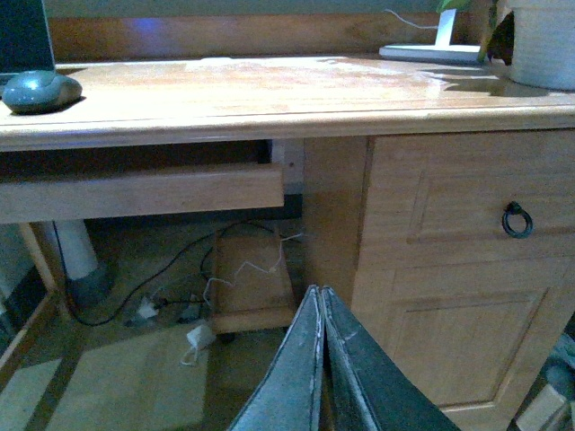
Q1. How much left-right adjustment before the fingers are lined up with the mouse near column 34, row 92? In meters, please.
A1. 0.272 m left

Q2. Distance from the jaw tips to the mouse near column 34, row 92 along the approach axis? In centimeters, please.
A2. 30.8 cm

